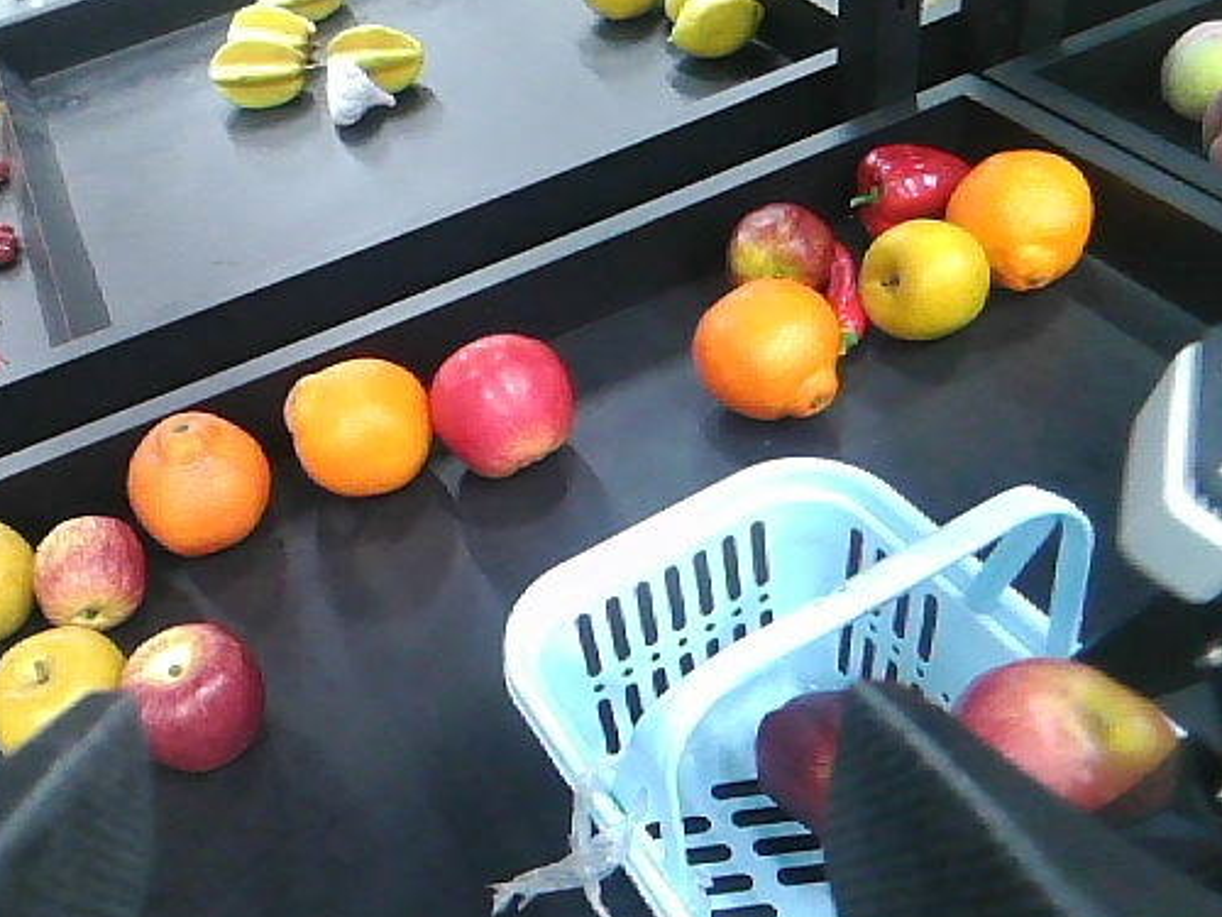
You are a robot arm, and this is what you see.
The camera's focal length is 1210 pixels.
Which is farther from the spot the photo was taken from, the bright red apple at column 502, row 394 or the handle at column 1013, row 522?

The bright red apple, I'd say.

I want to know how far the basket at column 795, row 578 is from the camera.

It's 60.7 cm away.

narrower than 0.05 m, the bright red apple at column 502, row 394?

No.

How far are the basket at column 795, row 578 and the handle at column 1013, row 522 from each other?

The distance is about 20.7 cm.

